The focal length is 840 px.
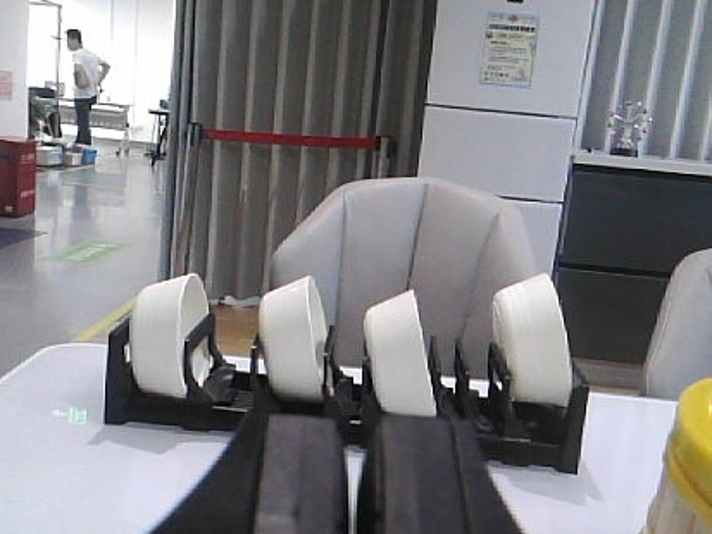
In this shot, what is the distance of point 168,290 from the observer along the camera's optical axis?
0.72 m

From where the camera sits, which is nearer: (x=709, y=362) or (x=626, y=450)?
(x=626, y=450)

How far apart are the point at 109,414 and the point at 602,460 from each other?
42.5 centimetres

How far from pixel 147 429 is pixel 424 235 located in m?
0.94

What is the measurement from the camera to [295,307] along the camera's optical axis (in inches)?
28.24

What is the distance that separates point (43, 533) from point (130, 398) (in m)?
0.19

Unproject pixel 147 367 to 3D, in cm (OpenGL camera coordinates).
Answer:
(-17.4, -8.4, -70.2)

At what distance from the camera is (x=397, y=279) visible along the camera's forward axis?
1569 mm

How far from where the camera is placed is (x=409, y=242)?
5.176 ft

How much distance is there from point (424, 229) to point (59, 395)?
93.0 centimetres

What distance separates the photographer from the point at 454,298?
1522mm

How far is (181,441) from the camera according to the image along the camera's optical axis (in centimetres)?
68.4

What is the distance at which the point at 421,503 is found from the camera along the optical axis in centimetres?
9.1

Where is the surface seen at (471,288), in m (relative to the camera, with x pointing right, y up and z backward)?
(0.206, -0.039, -1.508)

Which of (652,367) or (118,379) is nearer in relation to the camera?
(118,379)

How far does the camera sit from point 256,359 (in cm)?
74.0

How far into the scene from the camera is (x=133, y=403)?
710 mm

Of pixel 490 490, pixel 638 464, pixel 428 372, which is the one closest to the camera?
pixel 490 490

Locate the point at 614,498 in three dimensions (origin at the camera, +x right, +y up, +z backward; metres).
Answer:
(0.203, -0.182, -0.664)

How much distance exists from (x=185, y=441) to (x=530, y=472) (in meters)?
0.28

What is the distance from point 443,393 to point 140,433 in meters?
0.27

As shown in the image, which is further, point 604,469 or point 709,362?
point 709,362

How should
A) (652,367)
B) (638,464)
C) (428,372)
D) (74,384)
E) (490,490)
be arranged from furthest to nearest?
(652,367) → (74,384) → (638,464) → (428,372) → (490,490)
